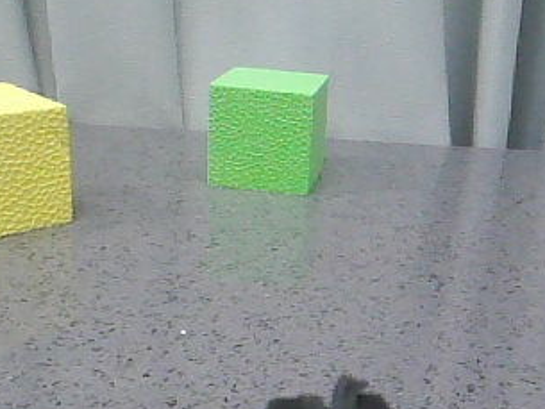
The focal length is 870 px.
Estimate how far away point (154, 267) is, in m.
0.40
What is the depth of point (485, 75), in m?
0.64
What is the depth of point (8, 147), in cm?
40.9
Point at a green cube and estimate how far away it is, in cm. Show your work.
Position in the image: (265, 111)
Edges: (263, 190), (270, 70)
Apparent size = sqrt((270 - 263)**2 + (190 - 70)**2) = 120 px
True size ~ 7.3 cm
Depth = focal length * true size / apparent size = 870 * 7.3 / 120 = 52.9 cm
